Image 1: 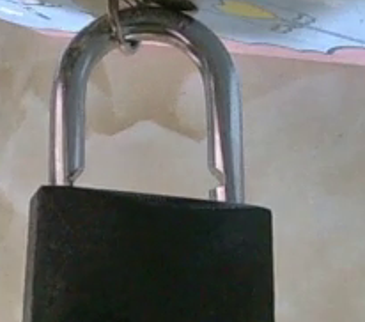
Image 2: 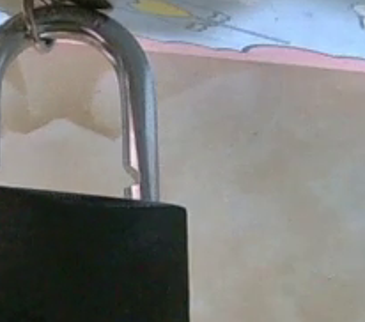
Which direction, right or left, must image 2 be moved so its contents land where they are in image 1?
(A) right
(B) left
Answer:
(A) right
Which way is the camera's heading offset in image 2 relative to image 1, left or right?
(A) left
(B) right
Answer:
(B) right
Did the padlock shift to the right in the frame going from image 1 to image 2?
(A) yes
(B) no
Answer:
(B) no
